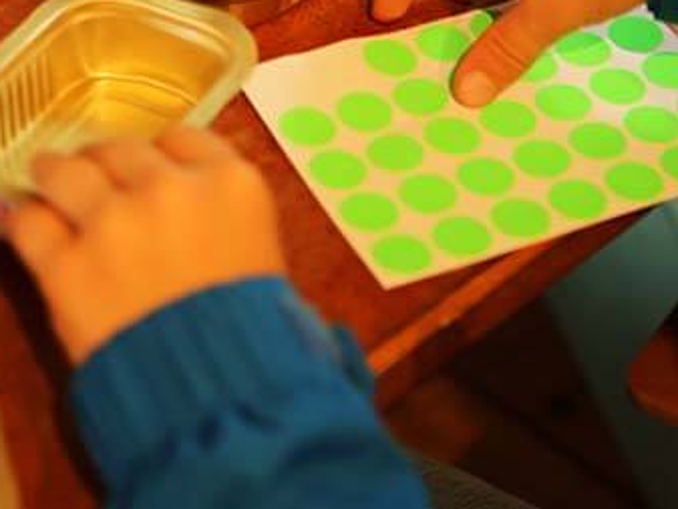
Between the green dot sticker sheet at pixel (503, 147) and the blue fabric cuff at pixel (202, 367), the distance is 13.9cm.
From where the picture was taken, the shiny open tin can at pixel (79, 87) is about 78.9cm away.
